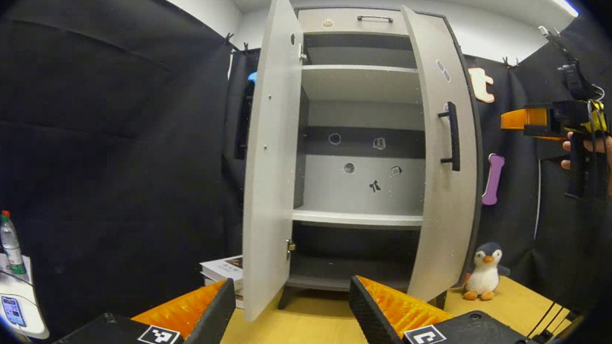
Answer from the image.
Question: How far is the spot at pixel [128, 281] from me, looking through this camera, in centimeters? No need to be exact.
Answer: 67 cm.

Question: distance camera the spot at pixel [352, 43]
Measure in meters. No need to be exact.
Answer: 0.64 m.

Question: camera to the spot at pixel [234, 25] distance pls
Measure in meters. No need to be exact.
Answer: 1.91 m.

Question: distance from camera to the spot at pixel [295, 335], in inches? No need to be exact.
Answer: 17 in.

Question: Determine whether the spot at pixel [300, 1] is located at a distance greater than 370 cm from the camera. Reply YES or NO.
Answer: NO.

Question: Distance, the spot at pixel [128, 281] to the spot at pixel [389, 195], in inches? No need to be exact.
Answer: 44 in.

